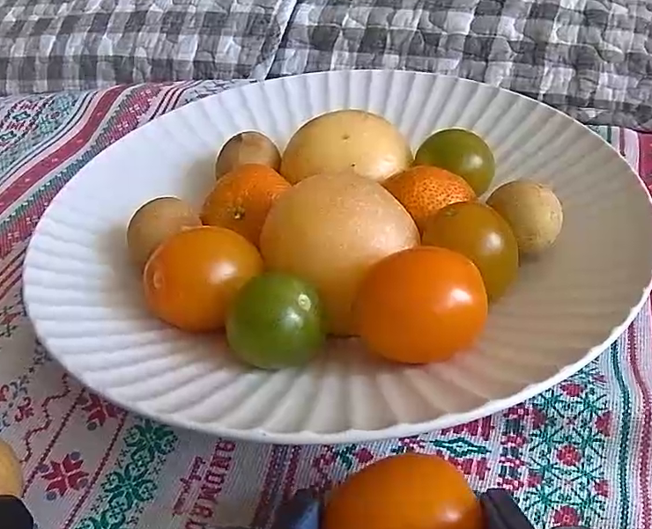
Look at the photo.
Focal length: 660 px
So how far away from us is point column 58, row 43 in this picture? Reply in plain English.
0.425m.
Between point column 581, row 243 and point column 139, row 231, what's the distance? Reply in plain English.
About 0.145m, straight-line.
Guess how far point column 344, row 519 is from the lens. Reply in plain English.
0.141m or so.
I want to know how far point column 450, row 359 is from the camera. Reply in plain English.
It's about 0.173m away.
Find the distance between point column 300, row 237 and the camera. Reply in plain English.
I'd say 0.189m.
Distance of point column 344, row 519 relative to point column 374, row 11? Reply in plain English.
Looks like 0.316m.
